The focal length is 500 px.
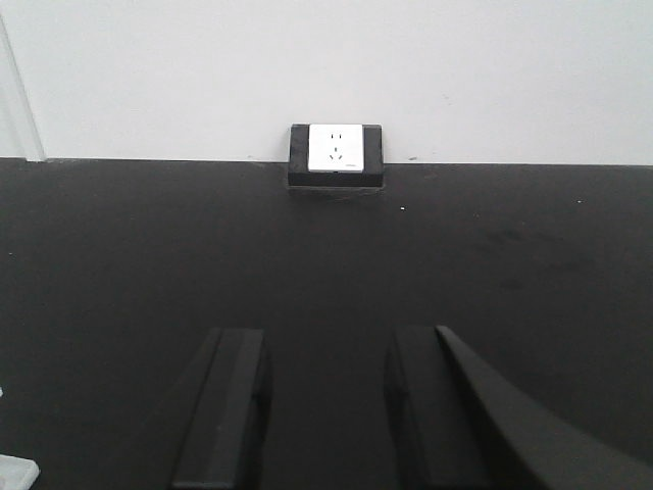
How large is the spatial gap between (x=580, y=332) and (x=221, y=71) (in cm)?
59.7

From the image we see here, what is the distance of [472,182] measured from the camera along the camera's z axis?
30.70 inches

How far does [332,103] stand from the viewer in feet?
2.597

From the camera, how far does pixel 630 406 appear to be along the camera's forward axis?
0.430 metres

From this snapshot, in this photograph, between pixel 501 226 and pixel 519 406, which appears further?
pixel 501 226

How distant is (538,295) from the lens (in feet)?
1.815

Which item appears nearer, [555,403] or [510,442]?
[510,442]

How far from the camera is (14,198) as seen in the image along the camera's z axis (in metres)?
0.739

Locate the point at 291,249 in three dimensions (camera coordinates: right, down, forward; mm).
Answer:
(-43, 27, 631)

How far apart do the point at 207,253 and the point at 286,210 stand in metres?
0.137

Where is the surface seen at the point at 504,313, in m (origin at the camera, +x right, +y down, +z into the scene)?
(0.187, 0.090, 0.529)

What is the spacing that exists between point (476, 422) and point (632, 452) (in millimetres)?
392

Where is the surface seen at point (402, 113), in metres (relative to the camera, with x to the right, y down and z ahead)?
(0.121, -0.180, 0.797)

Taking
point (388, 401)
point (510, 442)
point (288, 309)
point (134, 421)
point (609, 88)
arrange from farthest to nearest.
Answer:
point (609, 88) > point (288, 309) > point (134, 421) > point (388, 401) > point (510, 442)

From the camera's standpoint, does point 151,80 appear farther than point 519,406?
Yes

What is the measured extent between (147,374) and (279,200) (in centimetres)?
33.7

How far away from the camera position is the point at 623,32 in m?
0.721

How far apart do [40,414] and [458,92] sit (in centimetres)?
67.2

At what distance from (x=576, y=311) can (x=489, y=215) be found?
19.9 centimetres

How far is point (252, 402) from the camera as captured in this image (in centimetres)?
9.2

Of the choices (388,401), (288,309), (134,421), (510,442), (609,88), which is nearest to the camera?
(510,442)

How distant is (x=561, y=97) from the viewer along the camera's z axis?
774 millimetres

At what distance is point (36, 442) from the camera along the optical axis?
1.322 ft
